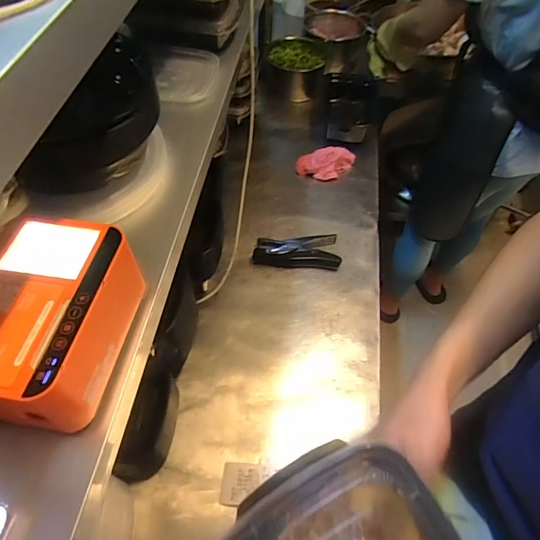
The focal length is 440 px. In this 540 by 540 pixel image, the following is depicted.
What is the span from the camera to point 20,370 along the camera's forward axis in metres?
0.33

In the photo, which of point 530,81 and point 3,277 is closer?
point 3,277

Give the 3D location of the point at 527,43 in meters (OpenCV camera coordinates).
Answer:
(0.480, -0.422, 0.817)

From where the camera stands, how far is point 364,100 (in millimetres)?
1287

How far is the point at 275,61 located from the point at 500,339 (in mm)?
1004

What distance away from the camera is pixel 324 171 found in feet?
3.39

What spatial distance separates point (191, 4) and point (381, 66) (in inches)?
32.40

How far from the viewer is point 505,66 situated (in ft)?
2.84

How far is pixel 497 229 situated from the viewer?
2081 mm

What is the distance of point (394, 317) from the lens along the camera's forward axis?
176.4 centimetres

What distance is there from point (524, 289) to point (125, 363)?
40.8 centimetres

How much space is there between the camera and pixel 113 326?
0.40 meters

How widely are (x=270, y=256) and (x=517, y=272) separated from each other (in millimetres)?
501

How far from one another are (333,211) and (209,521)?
0.65 m

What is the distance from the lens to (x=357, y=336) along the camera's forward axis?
79.2 cm

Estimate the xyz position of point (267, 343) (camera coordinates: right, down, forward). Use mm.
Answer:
(-5, 127, 760)

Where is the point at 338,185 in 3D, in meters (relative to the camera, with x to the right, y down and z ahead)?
(0.160, -0.196, 1.023)

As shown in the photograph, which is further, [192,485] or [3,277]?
[192,485]

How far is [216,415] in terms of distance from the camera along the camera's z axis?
2.277 feet

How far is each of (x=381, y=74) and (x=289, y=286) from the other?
857 millimetres

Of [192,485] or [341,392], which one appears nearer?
[192,485]

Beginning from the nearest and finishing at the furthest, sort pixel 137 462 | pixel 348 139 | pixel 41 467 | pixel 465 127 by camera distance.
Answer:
pixel 41 467, pixel 137 462, pixel 465 127, pixel 348 139

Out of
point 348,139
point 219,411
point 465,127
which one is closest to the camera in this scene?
point 219,411
